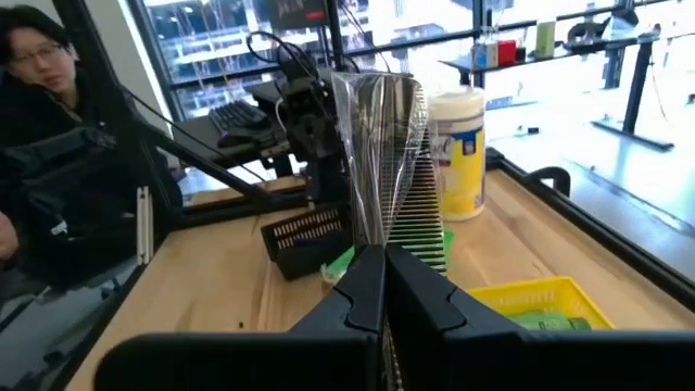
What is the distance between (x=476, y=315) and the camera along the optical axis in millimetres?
63

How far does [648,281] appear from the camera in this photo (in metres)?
0.437

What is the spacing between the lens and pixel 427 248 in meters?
0.114

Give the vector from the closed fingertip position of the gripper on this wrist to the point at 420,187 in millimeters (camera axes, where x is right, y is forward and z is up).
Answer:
(12, 13, 22)

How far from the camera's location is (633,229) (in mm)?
2006

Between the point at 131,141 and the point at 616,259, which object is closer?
the point at 616,259

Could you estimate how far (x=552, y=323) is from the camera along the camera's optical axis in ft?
1.123

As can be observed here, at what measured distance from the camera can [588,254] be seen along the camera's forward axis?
0.500m

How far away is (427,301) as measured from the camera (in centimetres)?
6.8

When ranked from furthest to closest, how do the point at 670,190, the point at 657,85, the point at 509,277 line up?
1. the point at 657,85
2. the point at 670,190
3. the point at 509,277

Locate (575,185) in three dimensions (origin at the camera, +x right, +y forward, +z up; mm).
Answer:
(1619, 2574, 86)

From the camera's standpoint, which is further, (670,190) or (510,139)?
(510,139)

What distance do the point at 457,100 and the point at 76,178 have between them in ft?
2.711

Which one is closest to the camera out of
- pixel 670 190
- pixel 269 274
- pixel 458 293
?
pixel 458 293

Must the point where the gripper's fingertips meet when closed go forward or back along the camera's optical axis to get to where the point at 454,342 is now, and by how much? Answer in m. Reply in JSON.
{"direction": "back", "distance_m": 0.056}

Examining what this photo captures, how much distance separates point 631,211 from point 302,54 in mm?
2433

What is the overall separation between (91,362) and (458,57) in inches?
117.81

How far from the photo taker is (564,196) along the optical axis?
2.053 feet

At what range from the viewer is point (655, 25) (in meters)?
2.696

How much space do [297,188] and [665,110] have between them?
4085 mm

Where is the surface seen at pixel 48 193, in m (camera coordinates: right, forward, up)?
(-0.641, 0.732, 0.006)

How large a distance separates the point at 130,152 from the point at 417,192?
2.372 feet

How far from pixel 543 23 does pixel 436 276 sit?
2.942 meters

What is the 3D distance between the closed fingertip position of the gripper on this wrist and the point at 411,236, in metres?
0.012

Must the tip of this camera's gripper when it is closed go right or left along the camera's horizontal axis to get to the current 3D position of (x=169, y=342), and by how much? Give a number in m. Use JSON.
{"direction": "left", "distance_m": 0.029}

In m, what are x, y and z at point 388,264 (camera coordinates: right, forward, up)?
(0.009, 0.089, -0.017)
